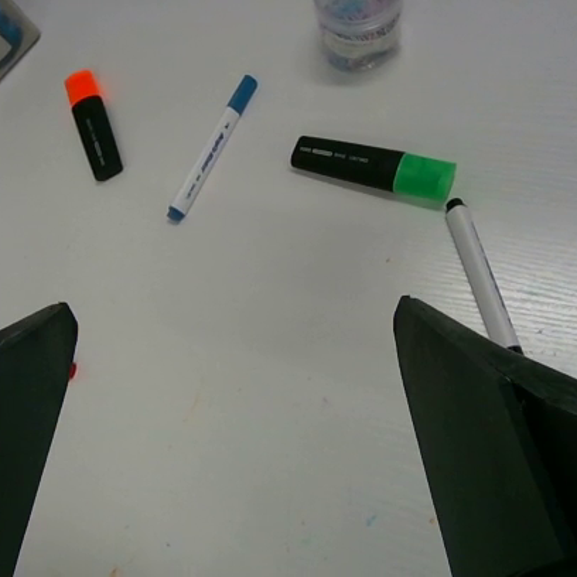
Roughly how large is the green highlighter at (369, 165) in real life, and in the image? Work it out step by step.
Real span ≈ 10.4 cm
Edges: (294, 148), (452, 184)
Span in the image = √((452 - 294)² + (184 - 148)²) = 162 px
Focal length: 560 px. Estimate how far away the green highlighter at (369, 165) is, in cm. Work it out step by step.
Distance = focal length × real span / span in the image = 560 × 10.4 / 162 = 36.0 cm
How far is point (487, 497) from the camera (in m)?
0.09
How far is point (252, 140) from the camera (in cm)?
40.4
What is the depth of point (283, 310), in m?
0.35
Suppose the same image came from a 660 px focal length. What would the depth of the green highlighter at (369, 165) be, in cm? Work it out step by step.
Distance = focal length × real span / span in the image = 660 × 10.4 / 162 = 42.4 cm
